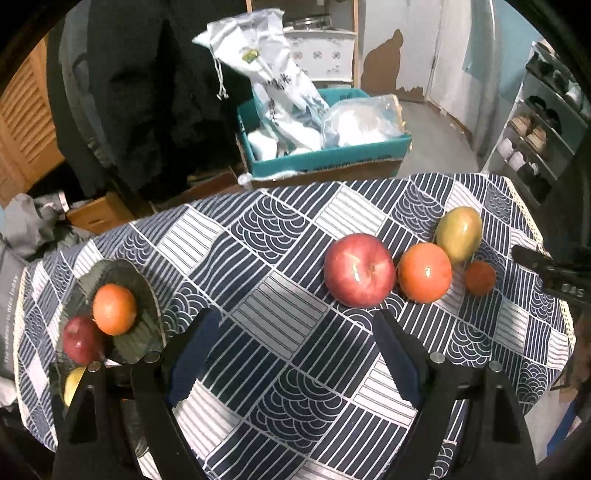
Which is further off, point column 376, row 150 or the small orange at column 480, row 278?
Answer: Point column 376, row 150 is further.
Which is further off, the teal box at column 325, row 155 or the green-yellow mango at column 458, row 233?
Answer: The teal box is further.
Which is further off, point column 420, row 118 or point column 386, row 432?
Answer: Point column 420, row 118 is further.
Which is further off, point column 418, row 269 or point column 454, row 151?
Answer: Point column 454, row 151 is further.
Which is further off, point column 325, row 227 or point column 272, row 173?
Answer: Point column 272, row 173 is further.
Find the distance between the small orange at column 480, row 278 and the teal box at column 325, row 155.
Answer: Estimated: 323 mm.
